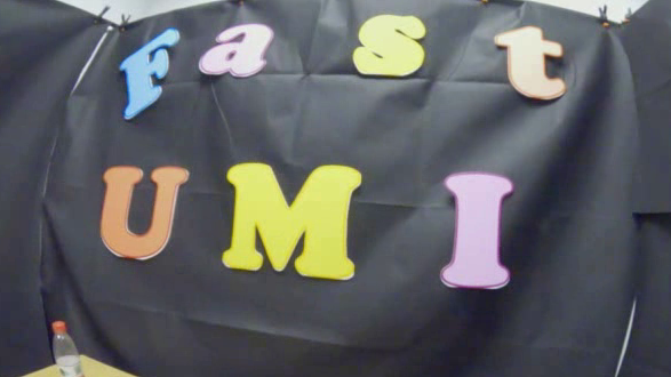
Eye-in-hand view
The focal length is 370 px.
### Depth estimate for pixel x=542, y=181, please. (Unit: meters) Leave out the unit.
0.785

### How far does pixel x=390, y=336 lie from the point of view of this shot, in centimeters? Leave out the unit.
79.5

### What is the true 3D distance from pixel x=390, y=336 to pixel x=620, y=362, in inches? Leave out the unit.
23.8

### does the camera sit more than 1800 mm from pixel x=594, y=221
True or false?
false

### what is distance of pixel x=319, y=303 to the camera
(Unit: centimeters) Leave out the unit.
85.6

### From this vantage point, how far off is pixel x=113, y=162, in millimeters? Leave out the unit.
1048

